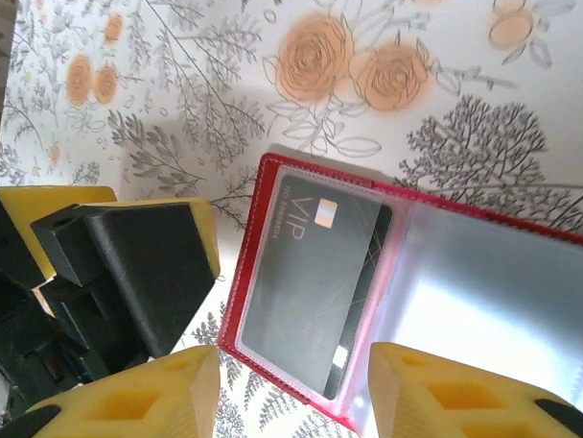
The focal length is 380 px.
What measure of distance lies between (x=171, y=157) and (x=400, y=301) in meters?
0.16

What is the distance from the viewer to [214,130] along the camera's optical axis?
208mm

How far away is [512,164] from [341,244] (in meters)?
0.07

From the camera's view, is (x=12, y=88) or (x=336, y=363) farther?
(x=12, y=88)

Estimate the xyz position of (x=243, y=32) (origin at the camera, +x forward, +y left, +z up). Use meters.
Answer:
(0.195, 0.025, 0.098)

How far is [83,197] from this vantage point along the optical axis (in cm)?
22.3

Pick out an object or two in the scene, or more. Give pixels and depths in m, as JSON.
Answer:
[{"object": "card holder", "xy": [402, 277], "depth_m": 0.150}]

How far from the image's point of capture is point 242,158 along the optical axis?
0.644 feet

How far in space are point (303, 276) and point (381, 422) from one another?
8.8 centimetres

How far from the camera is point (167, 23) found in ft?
0.76

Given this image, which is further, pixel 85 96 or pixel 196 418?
pixel 85 96

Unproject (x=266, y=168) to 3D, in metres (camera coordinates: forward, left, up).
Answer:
(0.178, 0.012, 0.024)

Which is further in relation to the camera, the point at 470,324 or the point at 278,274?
the point at 278,274

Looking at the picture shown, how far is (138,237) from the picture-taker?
0.12m

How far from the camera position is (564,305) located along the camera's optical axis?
0.12 m

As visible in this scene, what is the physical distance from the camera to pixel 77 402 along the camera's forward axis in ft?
0.21

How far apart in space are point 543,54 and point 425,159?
0.05 meters

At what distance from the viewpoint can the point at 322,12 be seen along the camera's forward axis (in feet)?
0.55
